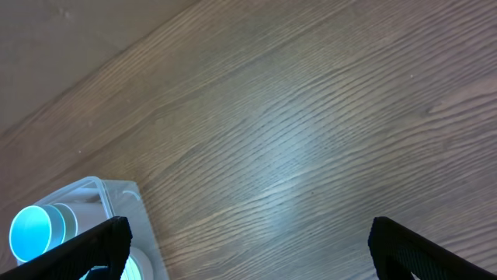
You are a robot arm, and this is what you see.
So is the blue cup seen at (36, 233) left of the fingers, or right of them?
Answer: left
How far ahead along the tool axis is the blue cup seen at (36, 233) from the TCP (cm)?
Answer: 19.9
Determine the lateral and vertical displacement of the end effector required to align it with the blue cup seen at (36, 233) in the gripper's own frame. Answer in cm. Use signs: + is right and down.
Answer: -30.6, 20.4
